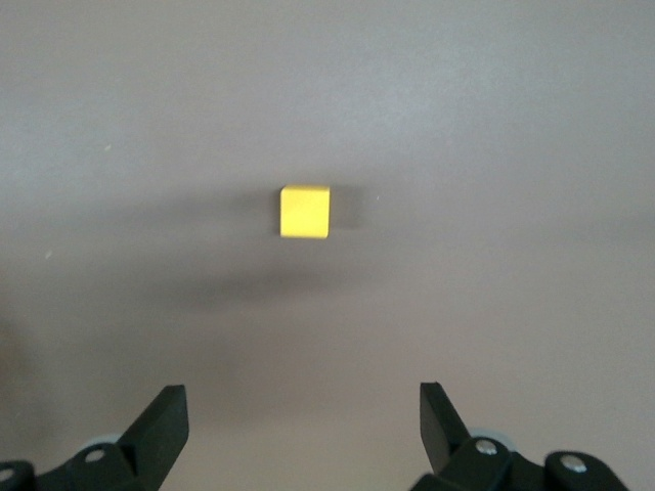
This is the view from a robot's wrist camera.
Question: Checking: how far is the yellow cube at pixel (x=303, y=204) from my camera right now?
Answer: 41.9 centimeters

Question: Test: the yellow cube at pixel (x=303, y=204) width greater than 3 centimeters?
Answer: yep

